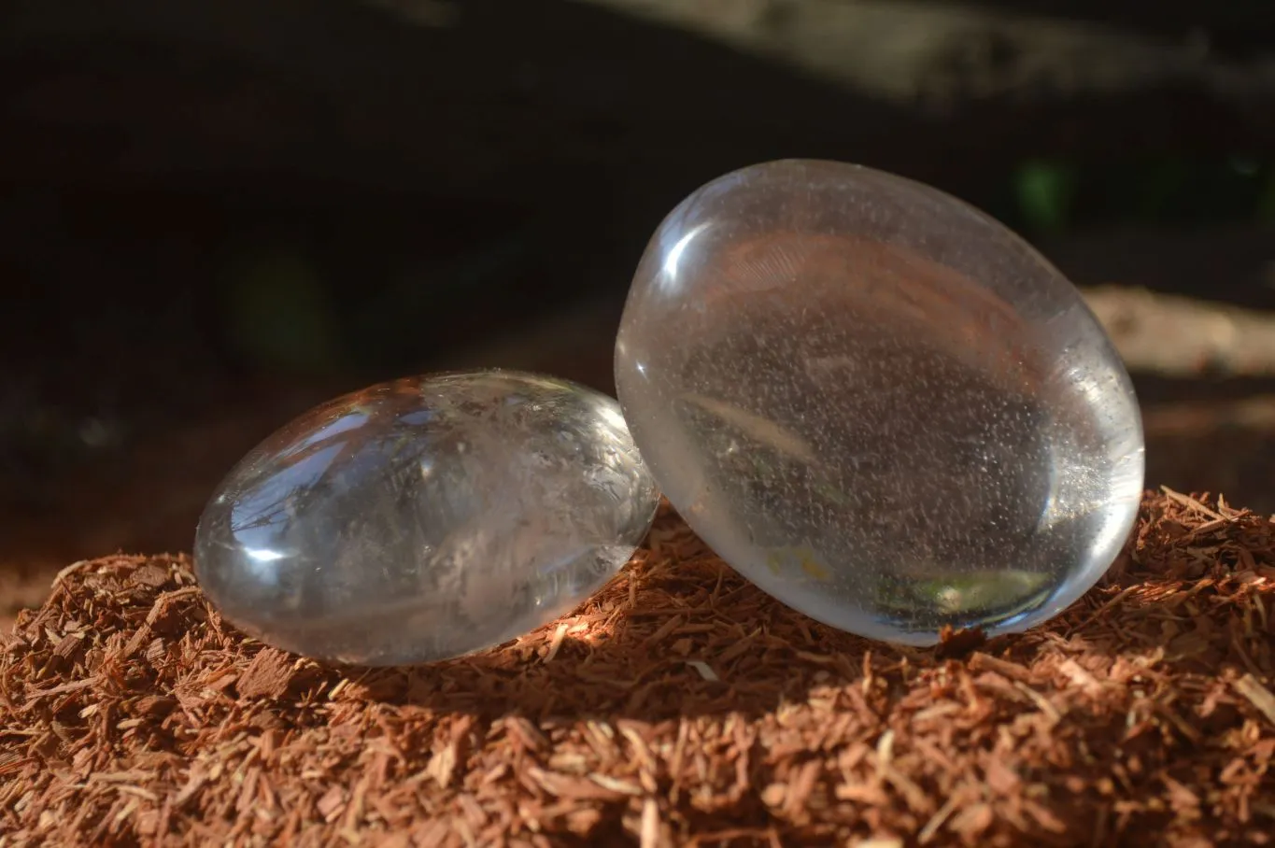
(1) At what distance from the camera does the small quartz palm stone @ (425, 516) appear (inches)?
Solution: Its depth is about 7.3 in.
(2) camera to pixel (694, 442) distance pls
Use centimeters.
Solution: It's roughly 19.0 cm from the lens.
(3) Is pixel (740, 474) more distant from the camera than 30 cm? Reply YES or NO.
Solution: NO.
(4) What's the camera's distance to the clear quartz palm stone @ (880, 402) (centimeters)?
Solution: Estimated at 18.6 cm.
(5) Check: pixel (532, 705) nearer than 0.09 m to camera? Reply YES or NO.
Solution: NO.
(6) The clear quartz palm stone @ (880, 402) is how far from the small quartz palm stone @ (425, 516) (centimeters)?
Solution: 5.3 cm
